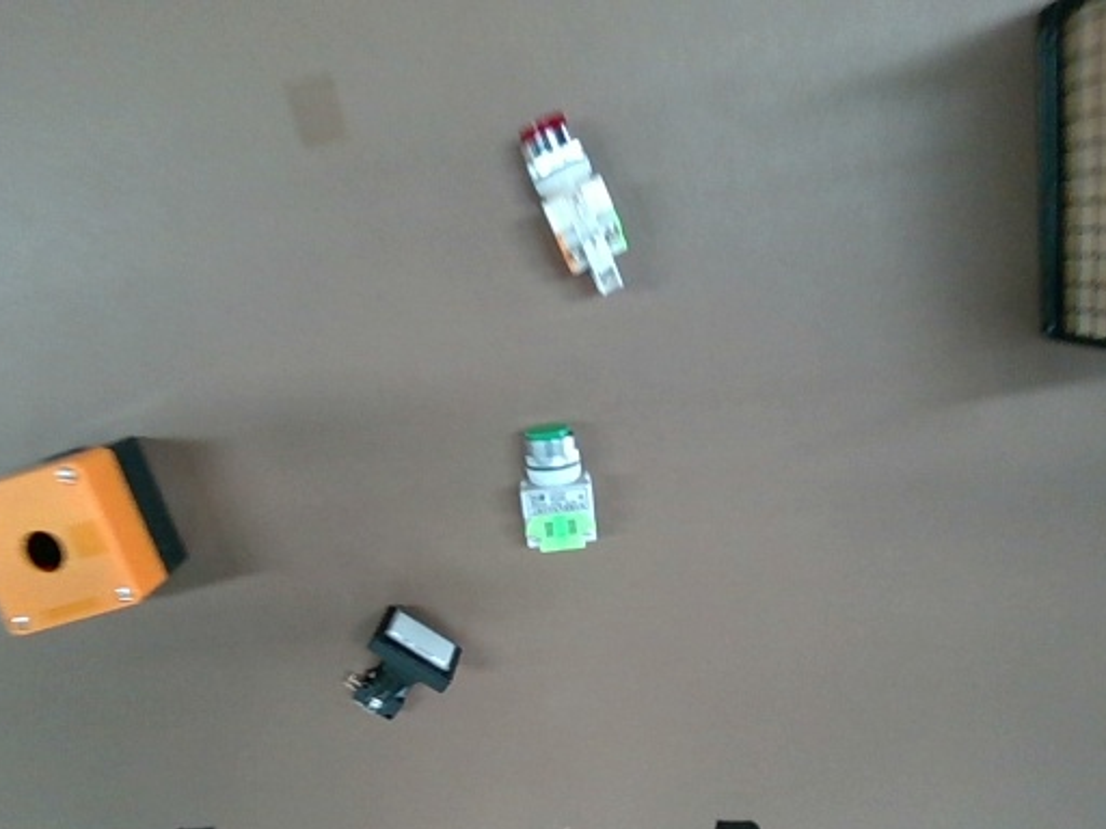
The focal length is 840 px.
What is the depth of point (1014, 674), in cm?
49.6
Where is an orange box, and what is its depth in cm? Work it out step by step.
Pixel: (70, 540)
Opposite edges: (41, 465), (94, 614)
Apparent span = sqrt((94 - 41)^2 + (614 - 465)^2) = 158 px
Actual span ≈ 7.7 cm
Distance = focal length * actual span / apparent span = 840 * 7.7 / 158 = 40.9 cm
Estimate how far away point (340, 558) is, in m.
0.476
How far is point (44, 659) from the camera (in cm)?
49.7
